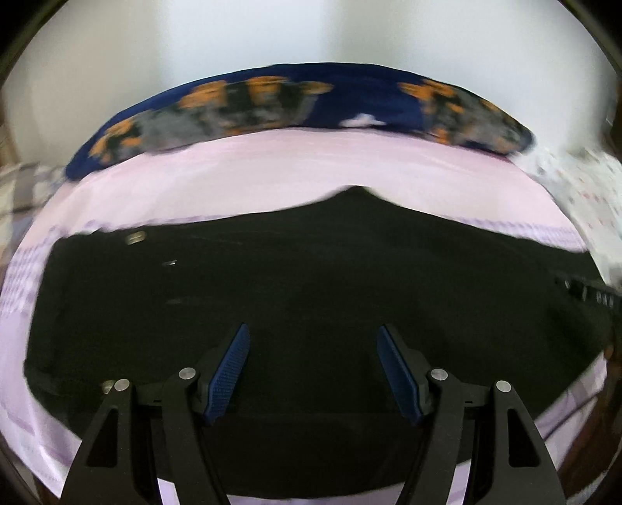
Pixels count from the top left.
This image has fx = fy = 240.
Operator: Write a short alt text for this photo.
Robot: A two-fingered gripper faces a piece of black fabric spread on a pale pink and lavender cloth.
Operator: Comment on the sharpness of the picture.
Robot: Somewhat soft and blurry.
Operator: What's the length of the vector from point (x=160, y=277) to the metal button at (x=136, y=237)?
Robot: Around 43 mm, point to point.
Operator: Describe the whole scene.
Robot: A large piece of black fabric lies on a pale pink and lavender cloth, with a dark blue fabric patterned in orange and grey behind it. A pale wall fills the background, and other patterned fabrics show at the left and right edges. Two dark gripper fingers with blue pads reach in from the bottom.
Operator: Work out whether the pink bed sheet at (x=272, y=167) or point (x=269, y=215) is the more distant one.
Robot: The pink bed sheet at (x=272, y=167) is deeper.
Operator: Depth-wise, which is further back, point (x=392, y=105) or point (x=486, y=340)?
Robot: Point (x=392, y=105) is the farther one.
